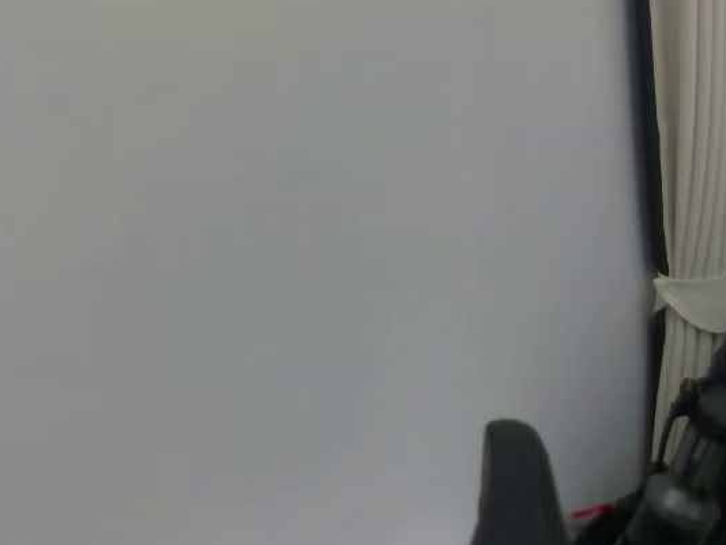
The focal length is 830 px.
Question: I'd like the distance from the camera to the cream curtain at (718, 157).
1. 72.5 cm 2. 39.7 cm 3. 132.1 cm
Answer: 3. 132.1 cm

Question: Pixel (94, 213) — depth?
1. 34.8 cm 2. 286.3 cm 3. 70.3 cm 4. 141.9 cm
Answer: 3. 70.3 cm

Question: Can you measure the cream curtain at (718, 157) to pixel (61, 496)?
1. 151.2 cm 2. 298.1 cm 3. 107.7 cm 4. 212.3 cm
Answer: 3. 107.7 cm

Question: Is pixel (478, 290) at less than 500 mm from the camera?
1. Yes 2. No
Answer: 2. No

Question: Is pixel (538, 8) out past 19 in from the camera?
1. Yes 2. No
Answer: 1. Yes

